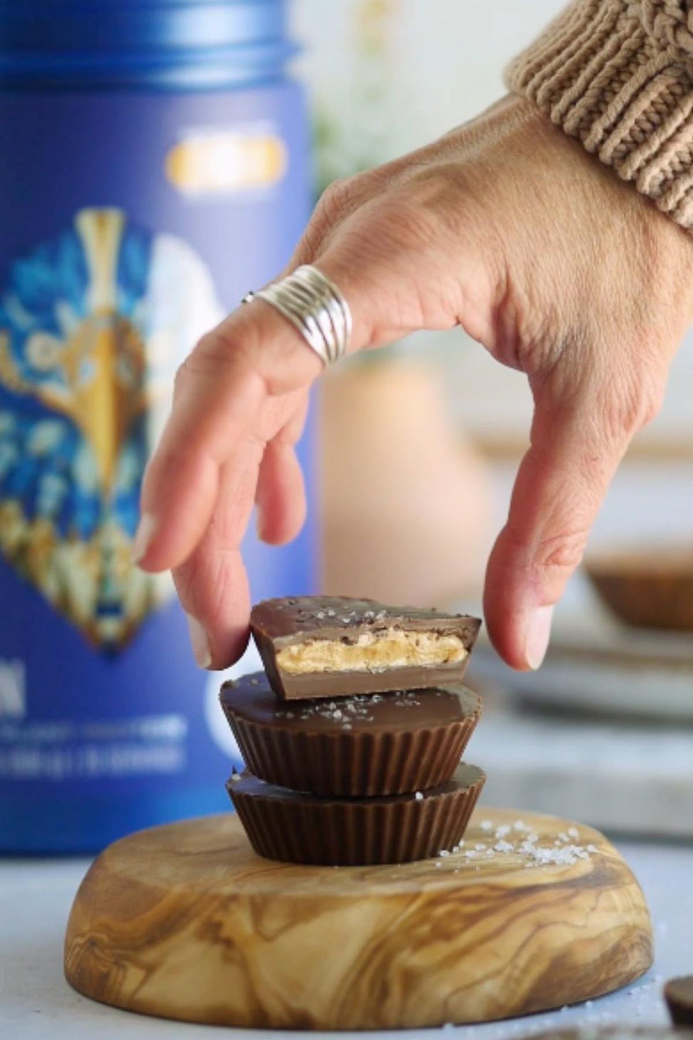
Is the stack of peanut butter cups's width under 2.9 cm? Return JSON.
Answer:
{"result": false}
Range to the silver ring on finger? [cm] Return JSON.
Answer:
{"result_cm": 52.4}
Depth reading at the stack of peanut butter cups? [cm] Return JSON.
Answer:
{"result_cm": 53.8}
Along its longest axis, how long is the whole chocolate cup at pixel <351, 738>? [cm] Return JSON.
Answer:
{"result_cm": 4.6}
